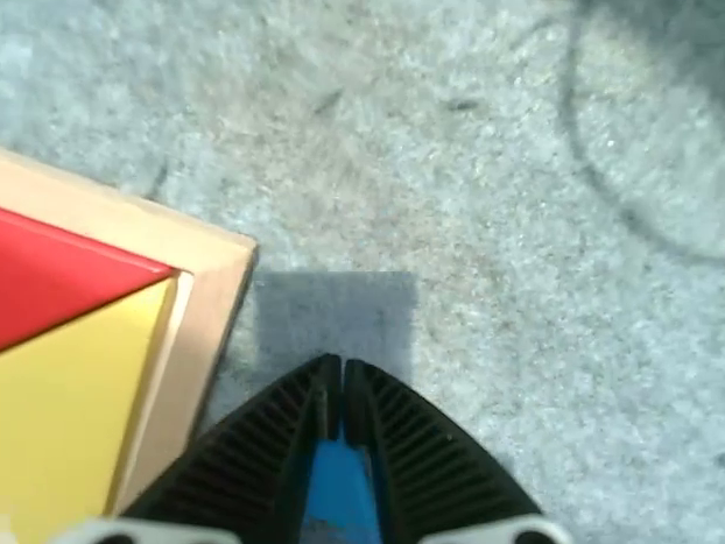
- Range to the spot at pixel (x=2, y=412)?
a: 0.12 metres
b: 0.08 metres
- a: 0.12 metres
- The spot at pixel (x=210, y=443) or the spot at pixel (x=648, y=127), which one's closer?
a: the spot at pixel (x=648, y=127)
b: the spot at pixel (x=210, y=443)
- b: the spot at pixel (x=210, y=443)
- Less than 0.08 metres from the camera: is that where the spot at pixel (x=433, y=153) is?
a: No
b: Yes
- a: No
- Find the distance between the spot at pixel (x=433, y=153) and the spot at pixel (x=498, y=91). A rough figure will do.
- 0.02 metres
